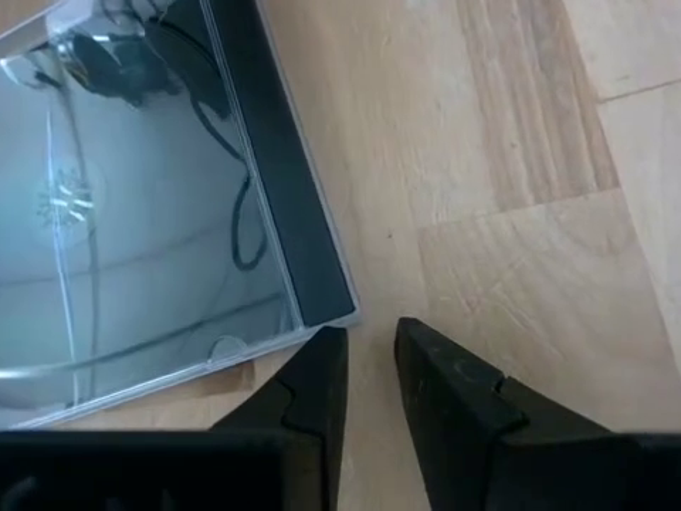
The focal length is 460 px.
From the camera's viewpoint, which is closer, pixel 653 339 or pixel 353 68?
pixel 653 339

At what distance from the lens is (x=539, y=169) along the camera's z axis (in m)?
0.103

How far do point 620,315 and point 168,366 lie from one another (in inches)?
4.30

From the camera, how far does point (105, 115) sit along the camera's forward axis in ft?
0.448

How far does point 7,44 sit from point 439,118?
0.142 m

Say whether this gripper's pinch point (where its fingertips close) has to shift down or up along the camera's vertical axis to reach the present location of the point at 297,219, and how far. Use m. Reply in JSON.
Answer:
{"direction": "up", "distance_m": 0.028}

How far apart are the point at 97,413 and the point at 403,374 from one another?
88mm

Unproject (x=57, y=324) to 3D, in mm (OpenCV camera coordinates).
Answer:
(-84, 20, 133)

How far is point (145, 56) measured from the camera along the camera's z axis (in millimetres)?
135

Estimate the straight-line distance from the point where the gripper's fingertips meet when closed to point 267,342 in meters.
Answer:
0.027

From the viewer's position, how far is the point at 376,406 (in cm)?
10.6

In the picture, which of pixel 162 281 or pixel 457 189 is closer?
pixel 457 189

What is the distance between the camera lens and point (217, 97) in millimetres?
128

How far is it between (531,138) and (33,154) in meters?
0.144

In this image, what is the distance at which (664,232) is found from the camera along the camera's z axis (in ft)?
0.315

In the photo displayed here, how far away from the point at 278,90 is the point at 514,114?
0.059m

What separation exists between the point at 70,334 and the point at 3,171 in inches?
2.31

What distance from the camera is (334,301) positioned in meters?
0.112

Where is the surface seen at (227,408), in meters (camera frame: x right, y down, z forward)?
(-0.029, 0.039, 0.118)

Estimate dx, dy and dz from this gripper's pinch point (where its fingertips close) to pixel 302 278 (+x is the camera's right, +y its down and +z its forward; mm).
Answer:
(-17, -13, 6)

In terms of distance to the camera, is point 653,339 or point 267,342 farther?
point 267,342

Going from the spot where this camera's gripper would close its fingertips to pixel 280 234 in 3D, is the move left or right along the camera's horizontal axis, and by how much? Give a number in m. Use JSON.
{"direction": "left", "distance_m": 0.023}

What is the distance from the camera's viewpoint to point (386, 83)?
113 millimetres

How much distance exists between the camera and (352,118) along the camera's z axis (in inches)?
4.52

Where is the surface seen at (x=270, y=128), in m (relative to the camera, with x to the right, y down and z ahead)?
(-0.019, -0.034, 0.122)
